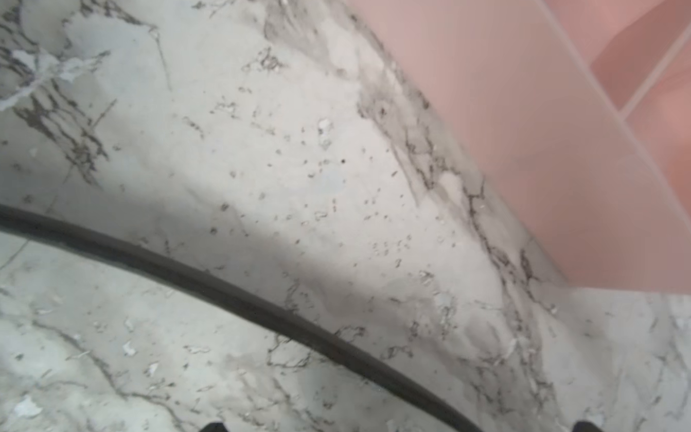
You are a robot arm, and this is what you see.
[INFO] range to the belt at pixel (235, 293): 13.5 centimeters
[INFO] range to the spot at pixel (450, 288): 14.9 centimeters
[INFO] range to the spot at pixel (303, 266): 14.1 centimeters
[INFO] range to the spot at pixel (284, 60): 15.1 centimeters
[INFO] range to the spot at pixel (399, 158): 15.3 centimeters
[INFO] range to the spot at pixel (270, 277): 13.8 centimeters
